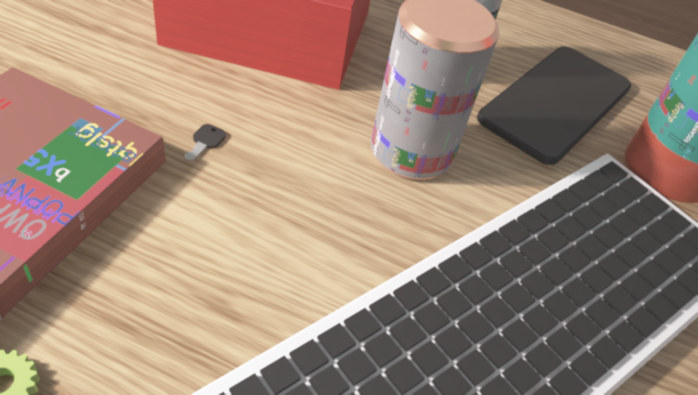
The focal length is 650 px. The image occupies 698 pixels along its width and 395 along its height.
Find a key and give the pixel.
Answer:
(205, 140)

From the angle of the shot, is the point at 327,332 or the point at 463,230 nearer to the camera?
the point at 327,332

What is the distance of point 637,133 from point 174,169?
1.189ft

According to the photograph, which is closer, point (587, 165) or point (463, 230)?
point (463, 230)

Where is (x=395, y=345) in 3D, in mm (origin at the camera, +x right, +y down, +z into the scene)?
(27, 84, 368)

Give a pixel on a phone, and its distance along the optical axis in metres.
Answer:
[554, 104], 0.554 metres

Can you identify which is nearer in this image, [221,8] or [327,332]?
[327,332]

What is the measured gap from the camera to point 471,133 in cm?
52.7

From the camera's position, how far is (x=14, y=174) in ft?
1.328

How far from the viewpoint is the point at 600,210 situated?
46.4 cm

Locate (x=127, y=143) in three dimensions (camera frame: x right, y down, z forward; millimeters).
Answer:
(-150, -36, 435)

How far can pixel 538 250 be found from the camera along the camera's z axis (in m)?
0.430

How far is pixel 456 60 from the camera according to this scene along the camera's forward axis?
0.399 m

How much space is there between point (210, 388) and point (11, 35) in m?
0.365

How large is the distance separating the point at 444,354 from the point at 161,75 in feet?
1.047

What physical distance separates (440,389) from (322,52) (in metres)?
0.284

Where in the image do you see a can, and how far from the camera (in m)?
[431, 84], 0.414 m

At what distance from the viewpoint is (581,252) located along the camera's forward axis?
1.425ft

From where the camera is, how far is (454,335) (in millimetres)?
378

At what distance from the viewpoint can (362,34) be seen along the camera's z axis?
600mm
